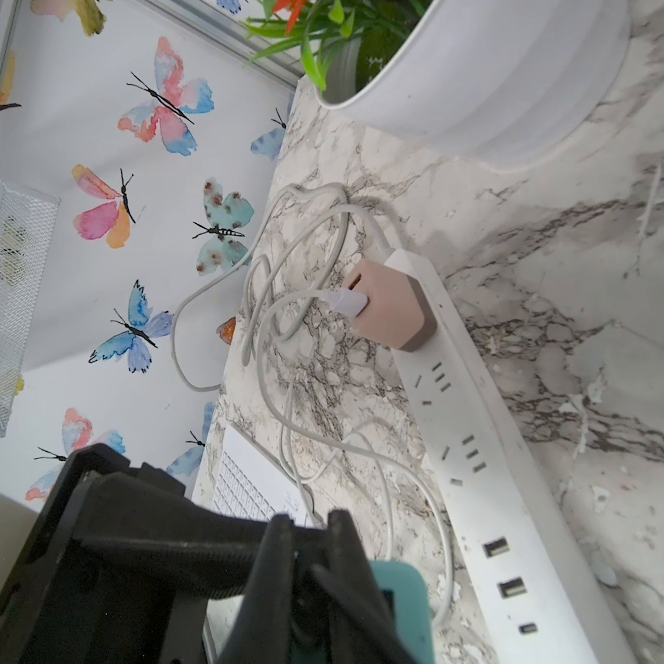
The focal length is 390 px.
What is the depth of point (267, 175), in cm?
68.7
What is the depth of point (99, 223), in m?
0.589
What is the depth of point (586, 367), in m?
0.175
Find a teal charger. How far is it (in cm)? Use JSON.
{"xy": [404, 601], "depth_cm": 8.3}
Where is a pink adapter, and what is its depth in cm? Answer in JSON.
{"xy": [388, 302], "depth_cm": 20.8}
